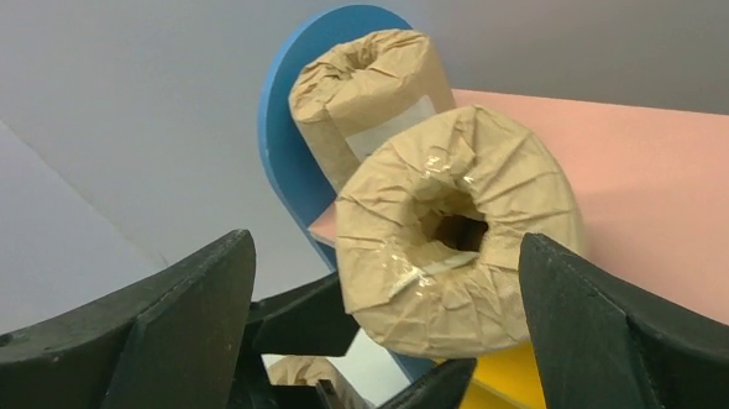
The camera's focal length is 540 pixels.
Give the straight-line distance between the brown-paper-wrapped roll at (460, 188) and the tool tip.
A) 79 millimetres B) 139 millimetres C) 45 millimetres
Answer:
A
